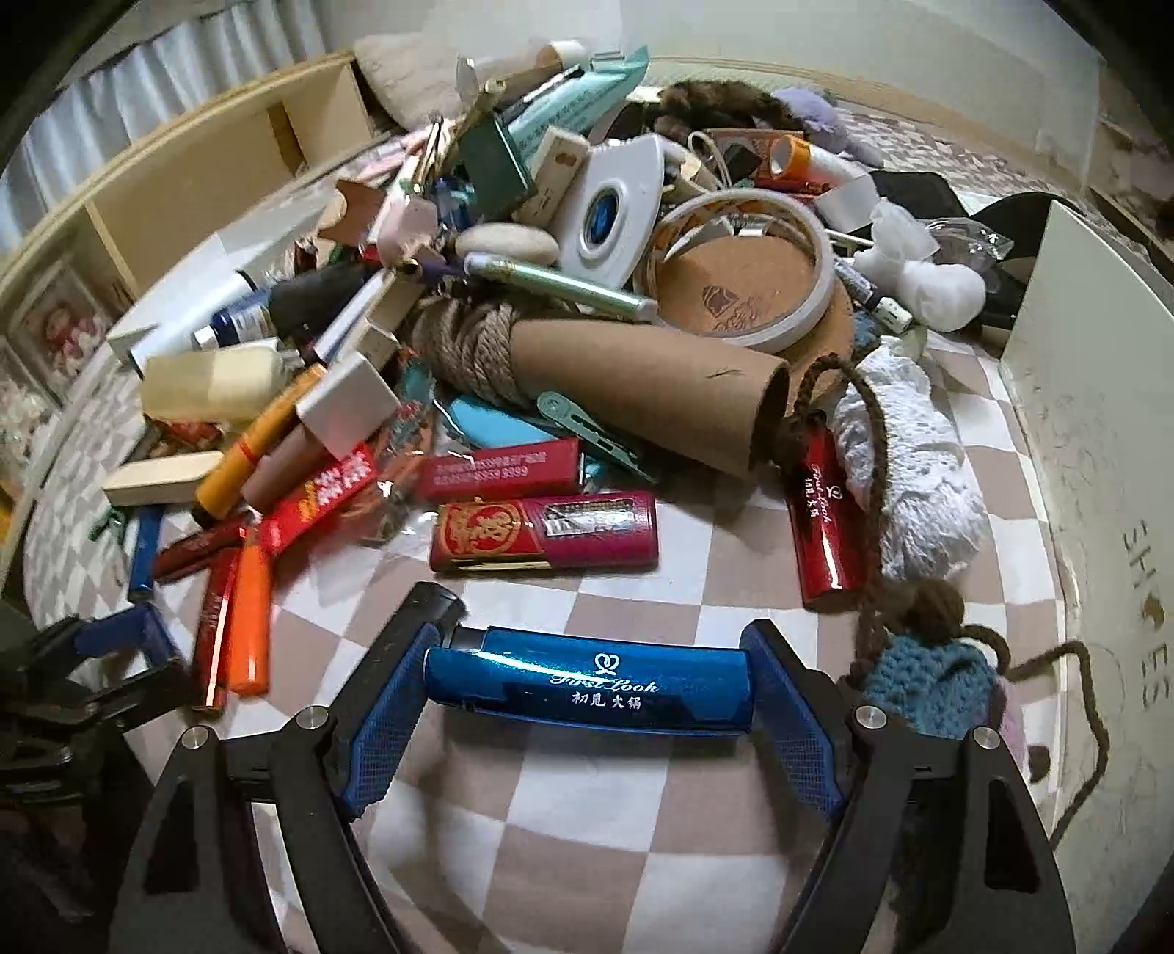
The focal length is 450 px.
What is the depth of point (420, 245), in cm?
18.0
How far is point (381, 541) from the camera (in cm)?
16.4
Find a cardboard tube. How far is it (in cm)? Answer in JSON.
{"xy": [706, 398], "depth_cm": 12.8}
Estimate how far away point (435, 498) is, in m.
0.166
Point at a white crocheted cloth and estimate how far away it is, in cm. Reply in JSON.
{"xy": [935, 528], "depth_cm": 9.7}
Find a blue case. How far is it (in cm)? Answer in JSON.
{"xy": [540, 677], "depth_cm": 9.9}
